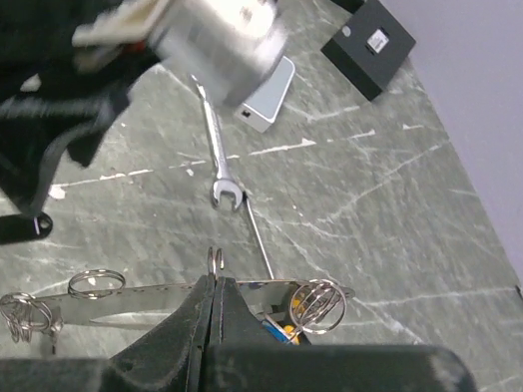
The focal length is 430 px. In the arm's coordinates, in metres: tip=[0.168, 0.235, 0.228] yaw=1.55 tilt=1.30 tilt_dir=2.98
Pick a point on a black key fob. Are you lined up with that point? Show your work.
Black key fob: pixel (8, 228)
Going straight down, the gripper lands at: (102, 355)
Gap right in the image ~ -0.082 m
Gap up in the image ~ 0.089 m
Image right, in the arm's axes = (cos(yaw), sin(yaw)) = (cos(1.55), sin(1.55)) = (0.021, 1.000)
Image up, in the arm's axes = (-sin(yaw), cos(yaw)) = (-1.000, 0.021)
Move = gap right * image right + gap up * image up = -0.082 * (0.021, 1.000) + 0.089 * (-1.000, 0.021) = (-0.091, -0.080) m
New position = tip + move = (0.168, 0.235) + (-0.091, -0.080) = (0.077, 0.155) m
Distance to move = sqrt((-0.091)**2 + (-0.080)**2) = 0.121 m
Lined up (within 0.02 m)? 0.121 >= 0.02, so no
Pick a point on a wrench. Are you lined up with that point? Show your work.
Wrench: pixel (226, 188)
Going straight down, the gripper lands at: (102, 355)
Gap right in the image ~ 0.100 m
Gap up in the image ~ 0.166 m
Image right, in the arm's axes = (cos(yaw), sin(yaw)) = (cos(1.55), sin(1.55)) = (0.021, 1.000)
Image up, in the arm's axes = (-sin(yaw), cos(yaw)) = (-1.000, 0.021)
Move = gap right * image right + gap up * image up = 0.100 * (0.021, 1.000) + 0.166 * (-1.000, 0.021) = (-0.164, 0.103) m
New position = tip + move = (0.168, 0.235) + (-0.164, 0.103) = (0.004, 0.338) m
Distance to move = sqrt((-0.164)**2 + 0.103**2) = 0.194 m
Lined up (within 0.02 m)? 0.194 >= 0.02, so no
